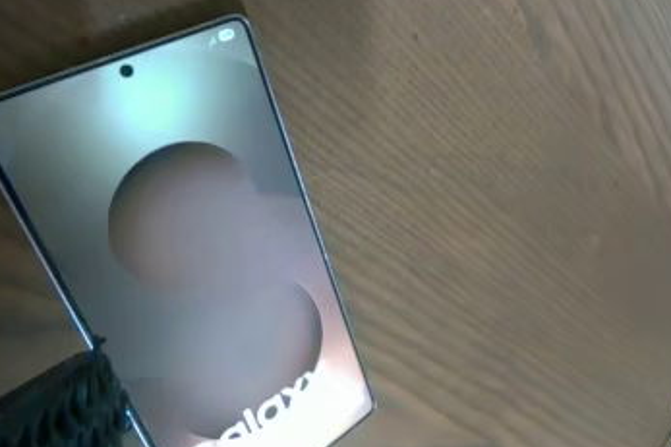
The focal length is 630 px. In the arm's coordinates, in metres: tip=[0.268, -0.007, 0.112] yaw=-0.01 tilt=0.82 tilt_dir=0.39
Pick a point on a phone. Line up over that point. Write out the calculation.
Phone: at (136, 148)
Where the gripper would land: (133, 238)
Offset right in the image ≈ 0.002 m
Offset up in the image ≈ 0.025 m
Image right, in the arm's axes = (cos(yaw), sin(yaw)) = (cos(-0.01), sin(-0.01)) = (1.000, -0.010)
Image up, in the arm's axes = (-sin(yaw), cos(yaw)) = (0.010, 1.000)
Move = offset right × image right + offset up × image up = 0.002 × (1.000, -0.010) + 0.025 × (0.010, 1.000) = (0.002, 0.025) m
Target = tip + move = (0.268, -0.007) + (0.002, 0.025) = (0.270, 0.018) m
Length of the move = √(0.002² + 0.025²) = 0.025 m
Lined up to begin with (within 0.02 m)? 0.025 ≥ 0.02, so no
